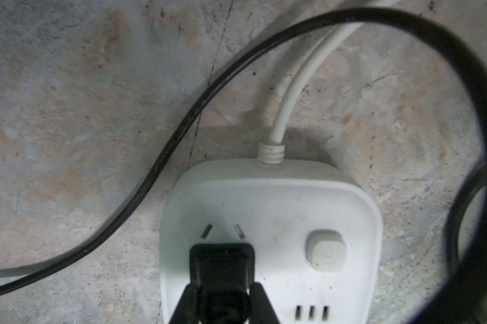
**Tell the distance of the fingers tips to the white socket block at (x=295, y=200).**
43mm

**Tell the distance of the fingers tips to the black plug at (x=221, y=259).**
11mm

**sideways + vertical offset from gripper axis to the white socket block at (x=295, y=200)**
right 29mm and up 25mm

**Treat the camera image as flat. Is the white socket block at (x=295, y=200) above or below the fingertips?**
above

